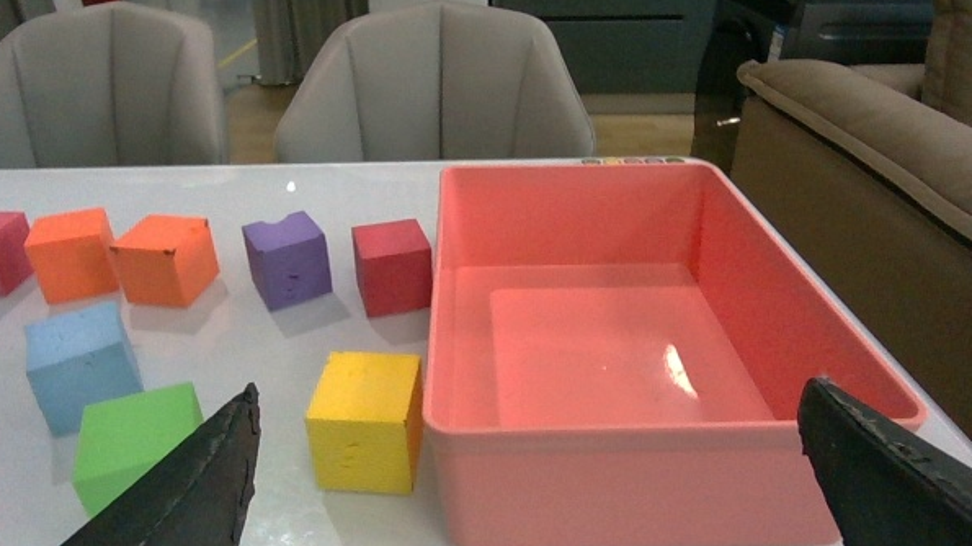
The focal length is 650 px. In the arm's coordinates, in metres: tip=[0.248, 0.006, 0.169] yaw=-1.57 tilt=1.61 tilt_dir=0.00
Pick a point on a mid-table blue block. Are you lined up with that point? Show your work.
Mid-table blue block: pixel (82, 362)
Going straight down, the gripper lands: below the picture
Offset right in the picture ≈ -0.262 m
Offset up in the picture ≈ 0.274 m
Picture right, in the arm's axes = (cos(yaw), sin(yaw)) = (cos(-1.57), sin(-1.57)) = (0.001, -1.000)
Picture up, in the arm's axes = (-sin(yaw), cos(yaw)) = (1.000, 0.001)
Move = offset right * picture right + offset up * picture up = -0.262 * (0.001, -1.000) + 0.274 * (1.000, 0.001) = (0.274, 0.262) m
New position = tip + move = (0.248, 0.006) + (0.274, 0.262) = (0.522, 0.268) m
Length of the move = sqrt(0.274^2 + 0.262^2) = 0.379 m
Lined up (within 0.02 m)? 0.379 >= 0.02, so no
